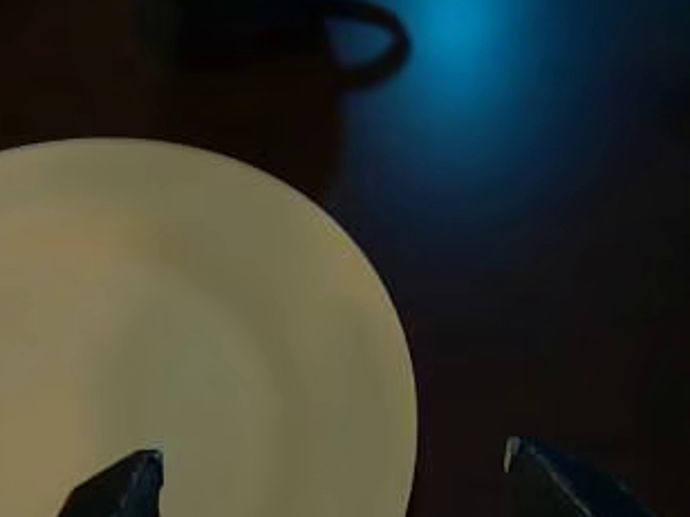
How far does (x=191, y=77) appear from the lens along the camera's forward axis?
1.106 ft

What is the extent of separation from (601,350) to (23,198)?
18.1 cm

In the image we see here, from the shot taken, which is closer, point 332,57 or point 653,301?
point 653,301

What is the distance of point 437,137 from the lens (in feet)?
0.995

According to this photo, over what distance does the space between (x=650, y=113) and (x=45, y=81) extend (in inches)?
8.48

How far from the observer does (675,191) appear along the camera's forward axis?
276mm

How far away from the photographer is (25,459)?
242 millimetres

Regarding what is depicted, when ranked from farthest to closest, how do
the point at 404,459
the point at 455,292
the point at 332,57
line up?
the point at 332,57 > the point at 455,292 > the point at 404,459

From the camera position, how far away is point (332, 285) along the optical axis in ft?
0.823

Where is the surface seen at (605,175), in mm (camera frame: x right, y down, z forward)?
(77, -24, 283)

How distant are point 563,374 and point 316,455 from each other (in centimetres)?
6.8

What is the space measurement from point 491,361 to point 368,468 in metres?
0.049

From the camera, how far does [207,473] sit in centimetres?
23.0

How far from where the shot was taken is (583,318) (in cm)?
25.0

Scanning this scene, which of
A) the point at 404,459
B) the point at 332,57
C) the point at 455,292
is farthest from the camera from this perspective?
the point at 332,57

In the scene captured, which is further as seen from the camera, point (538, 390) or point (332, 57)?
point (332, 57)

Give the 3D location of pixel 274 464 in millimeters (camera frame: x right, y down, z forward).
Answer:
(-18, 52, 226)

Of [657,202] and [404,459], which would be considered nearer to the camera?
[404,459]

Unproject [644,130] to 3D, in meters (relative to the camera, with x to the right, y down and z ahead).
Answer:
(0.091, -0.038, 0.293)

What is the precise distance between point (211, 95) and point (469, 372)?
14.8 centimetres

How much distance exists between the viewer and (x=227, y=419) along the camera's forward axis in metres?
0.239

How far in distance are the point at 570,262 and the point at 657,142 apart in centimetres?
5.5

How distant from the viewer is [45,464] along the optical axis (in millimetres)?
240
